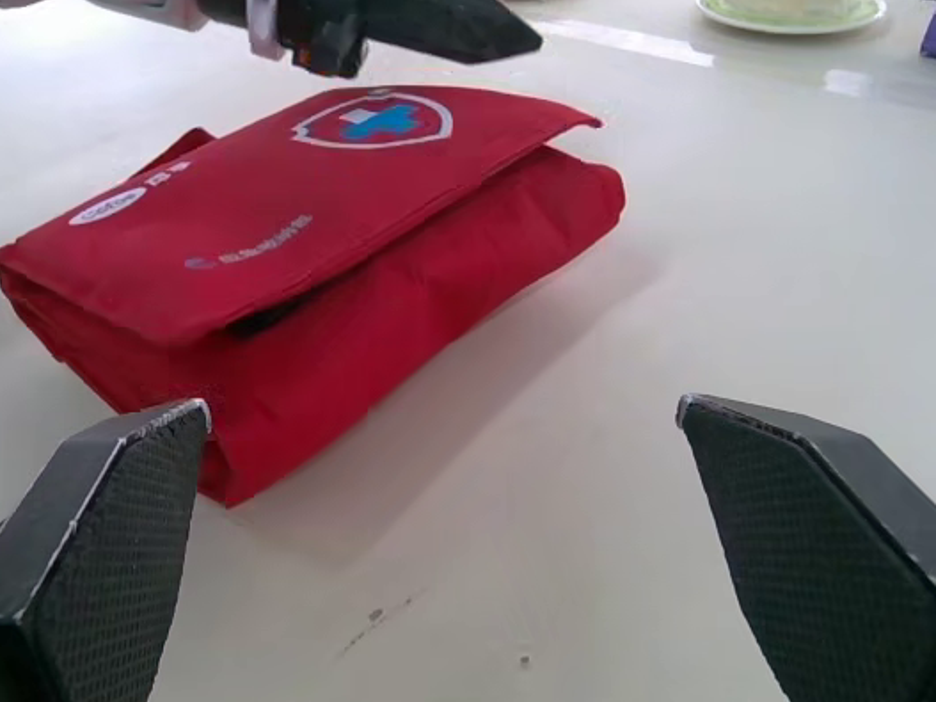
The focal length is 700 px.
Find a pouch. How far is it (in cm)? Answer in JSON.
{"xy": [317, 224], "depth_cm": 21.5}
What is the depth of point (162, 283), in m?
0.198
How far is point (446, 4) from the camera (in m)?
0.275
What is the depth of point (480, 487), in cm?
20.3
